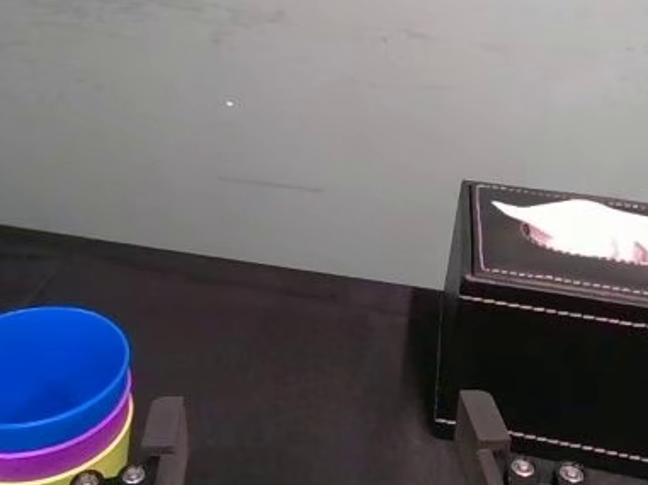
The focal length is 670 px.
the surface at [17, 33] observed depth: 28.4 inches
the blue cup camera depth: 9.7 inches
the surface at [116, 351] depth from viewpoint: 9.1 inches
